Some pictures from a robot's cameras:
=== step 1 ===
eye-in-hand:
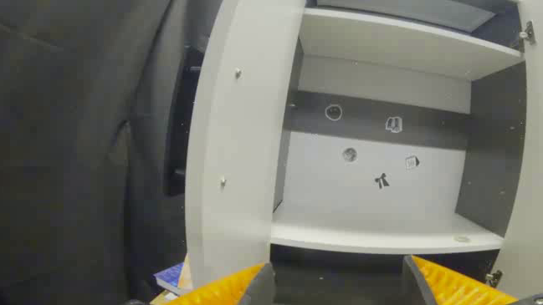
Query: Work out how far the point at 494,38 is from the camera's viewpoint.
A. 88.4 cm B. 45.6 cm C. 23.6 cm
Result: B
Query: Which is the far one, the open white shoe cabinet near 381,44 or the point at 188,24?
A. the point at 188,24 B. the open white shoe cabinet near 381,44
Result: A
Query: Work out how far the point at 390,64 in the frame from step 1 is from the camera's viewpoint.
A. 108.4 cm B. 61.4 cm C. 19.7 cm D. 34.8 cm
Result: B
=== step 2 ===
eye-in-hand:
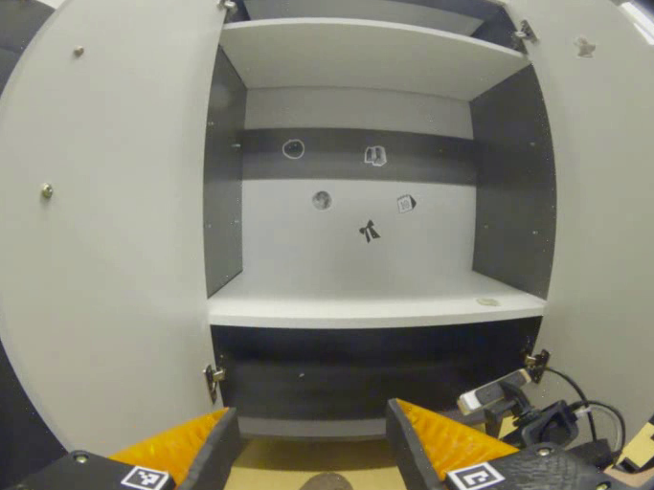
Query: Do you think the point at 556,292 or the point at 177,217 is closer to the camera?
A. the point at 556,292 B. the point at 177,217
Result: B
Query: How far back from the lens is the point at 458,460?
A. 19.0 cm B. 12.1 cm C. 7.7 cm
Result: C
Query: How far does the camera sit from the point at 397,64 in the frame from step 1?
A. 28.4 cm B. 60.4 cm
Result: B
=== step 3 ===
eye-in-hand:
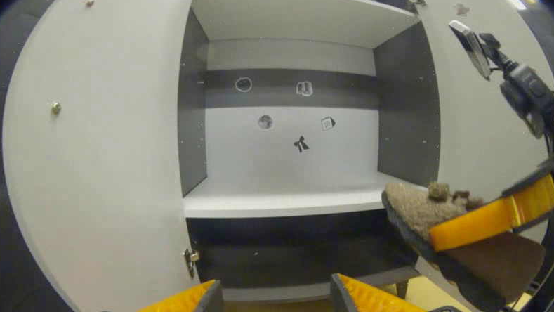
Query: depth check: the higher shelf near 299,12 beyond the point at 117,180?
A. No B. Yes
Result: B
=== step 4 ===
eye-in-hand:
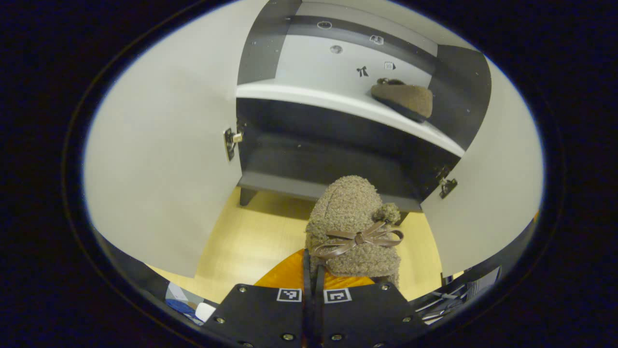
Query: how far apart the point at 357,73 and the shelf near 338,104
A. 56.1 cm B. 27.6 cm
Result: B
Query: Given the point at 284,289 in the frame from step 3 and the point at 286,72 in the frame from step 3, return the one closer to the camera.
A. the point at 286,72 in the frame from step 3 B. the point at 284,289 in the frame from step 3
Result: B
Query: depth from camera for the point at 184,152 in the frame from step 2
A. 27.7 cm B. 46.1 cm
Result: A
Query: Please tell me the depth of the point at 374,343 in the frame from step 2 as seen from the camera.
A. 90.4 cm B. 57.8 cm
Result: B
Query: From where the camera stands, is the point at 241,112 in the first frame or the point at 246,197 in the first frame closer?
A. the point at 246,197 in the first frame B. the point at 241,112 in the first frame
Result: B
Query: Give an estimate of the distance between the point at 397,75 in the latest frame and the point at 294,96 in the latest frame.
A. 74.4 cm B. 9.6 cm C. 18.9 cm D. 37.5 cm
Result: D
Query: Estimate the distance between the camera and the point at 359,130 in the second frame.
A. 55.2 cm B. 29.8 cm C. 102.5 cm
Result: A
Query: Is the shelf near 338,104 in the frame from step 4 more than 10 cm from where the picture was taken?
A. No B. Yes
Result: B
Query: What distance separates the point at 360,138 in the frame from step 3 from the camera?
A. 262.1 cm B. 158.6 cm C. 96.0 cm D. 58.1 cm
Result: D
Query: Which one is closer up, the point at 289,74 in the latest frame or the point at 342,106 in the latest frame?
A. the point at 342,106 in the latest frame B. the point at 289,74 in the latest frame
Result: A
